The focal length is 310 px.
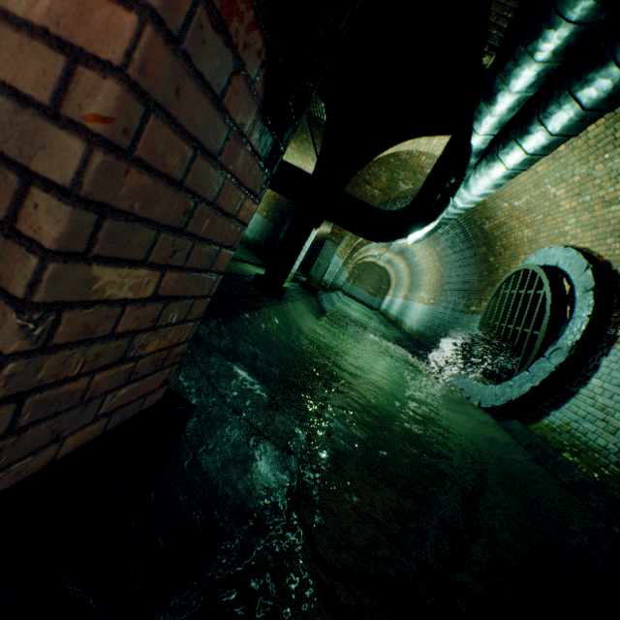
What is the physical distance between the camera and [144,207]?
1.98 feet

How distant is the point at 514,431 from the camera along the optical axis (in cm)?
494

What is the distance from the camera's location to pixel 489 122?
434cm

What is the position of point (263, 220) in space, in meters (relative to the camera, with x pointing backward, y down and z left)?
(-16.98, -4.91, 2.57)

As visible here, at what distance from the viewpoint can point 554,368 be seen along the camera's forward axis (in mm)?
4590

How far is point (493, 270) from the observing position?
28.6 feet

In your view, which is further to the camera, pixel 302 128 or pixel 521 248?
pixel 302 128

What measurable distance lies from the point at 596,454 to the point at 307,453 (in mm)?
3773

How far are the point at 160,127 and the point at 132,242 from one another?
0.22 metres

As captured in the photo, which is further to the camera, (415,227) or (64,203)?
(415,227)

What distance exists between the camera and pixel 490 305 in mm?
7184

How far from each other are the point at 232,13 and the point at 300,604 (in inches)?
78.0

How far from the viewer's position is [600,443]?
370cm

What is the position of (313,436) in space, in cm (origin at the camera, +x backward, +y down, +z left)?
(-248, 101, -3)

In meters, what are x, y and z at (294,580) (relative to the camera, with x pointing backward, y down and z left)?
(-1.44, 1.25, 0.07)

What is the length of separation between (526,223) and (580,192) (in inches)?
68.6

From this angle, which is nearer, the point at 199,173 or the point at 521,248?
the point at 199,173

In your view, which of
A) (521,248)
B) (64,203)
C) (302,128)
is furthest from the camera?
(302,128)

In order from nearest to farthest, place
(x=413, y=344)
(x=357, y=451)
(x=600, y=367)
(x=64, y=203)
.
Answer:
(x=64, y=203), (x=357, y=451), (x=600, y=367), (x=413, y=344)

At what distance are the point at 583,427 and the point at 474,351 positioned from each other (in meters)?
3.34

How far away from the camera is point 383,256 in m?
25.1

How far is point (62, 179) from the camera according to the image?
0.46 metres

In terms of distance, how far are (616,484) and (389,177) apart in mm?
8024
